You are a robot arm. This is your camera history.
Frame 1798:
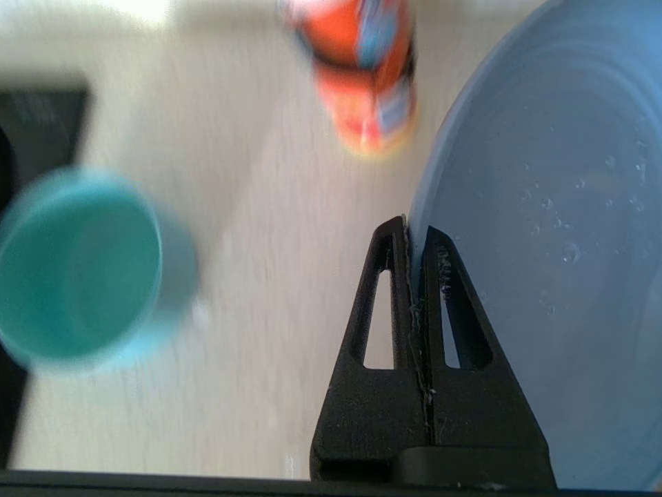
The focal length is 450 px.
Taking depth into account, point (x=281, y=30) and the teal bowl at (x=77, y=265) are 23 cm apart.
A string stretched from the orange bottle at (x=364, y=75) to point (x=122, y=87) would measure 23 cm.
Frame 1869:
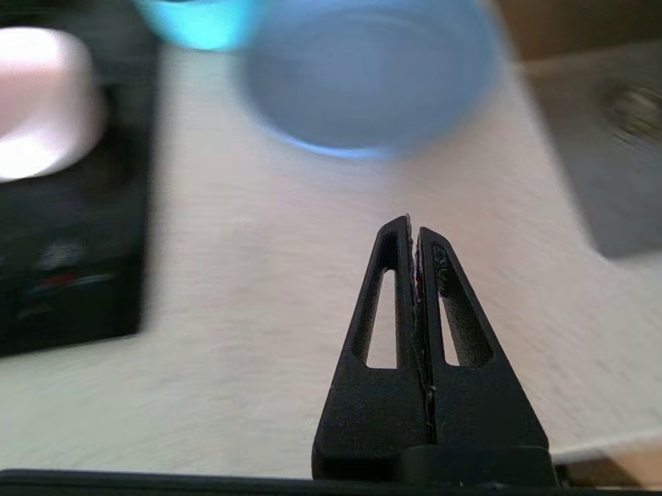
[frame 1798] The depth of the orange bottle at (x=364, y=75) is 24 cm.
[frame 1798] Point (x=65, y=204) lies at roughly 32 cm from the camera.
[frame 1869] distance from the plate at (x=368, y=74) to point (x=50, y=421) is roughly 34 cm
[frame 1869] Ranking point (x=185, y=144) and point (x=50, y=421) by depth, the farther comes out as point (x=185, y=144).
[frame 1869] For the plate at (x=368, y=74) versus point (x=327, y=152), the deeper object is the plate at (x=368, y=74).
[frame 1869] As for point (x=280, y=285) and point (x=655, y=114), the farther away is point (x=655, y=114).
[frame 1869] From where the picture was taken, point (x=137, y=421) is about 27 cm away.
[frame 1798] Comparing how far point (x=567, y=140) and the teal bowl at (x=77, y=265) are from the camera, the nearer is point (x=567, y=140).
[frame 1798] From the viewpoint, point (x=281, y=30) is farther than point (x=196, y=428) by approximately 6 cm.
